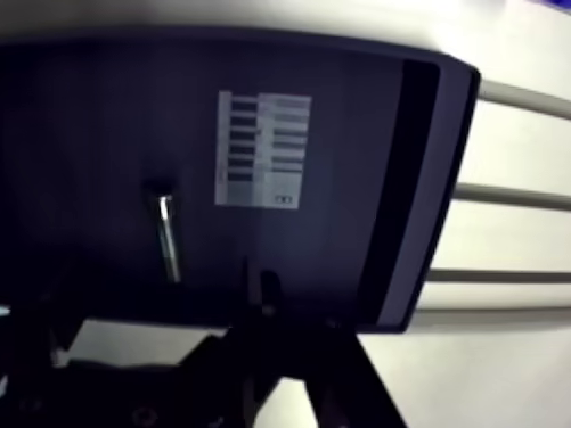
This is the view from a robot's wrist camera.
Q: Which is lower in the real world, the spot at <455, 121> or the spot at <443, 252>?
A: the spot at <443, 252>
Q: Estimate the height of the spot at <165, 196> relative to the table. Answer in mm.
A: 17 mm
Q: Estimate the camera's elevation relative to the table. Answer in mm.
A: 172 mm
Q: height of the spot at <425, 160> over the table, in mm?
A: 28 mm
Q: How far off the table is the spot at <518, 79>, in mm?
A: 0 mm
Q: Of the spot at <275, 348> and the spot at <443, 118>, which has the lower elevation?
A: the spot at <443, 118>
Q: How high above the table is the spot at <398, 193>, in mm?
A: 18 mm
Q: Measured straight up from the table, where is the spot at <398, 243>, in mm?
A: 26 mm
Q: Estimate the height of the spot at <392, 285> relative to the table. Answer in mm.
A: 28 mm
